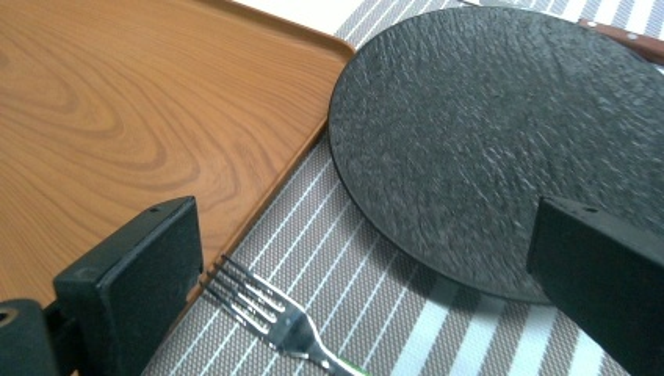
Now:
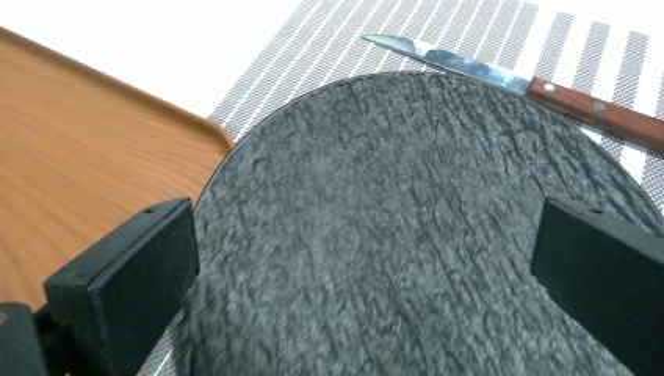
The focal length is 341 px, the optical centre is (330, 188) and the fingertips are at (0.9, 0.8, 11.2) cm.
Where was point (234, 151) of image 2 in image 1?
[354, 58]
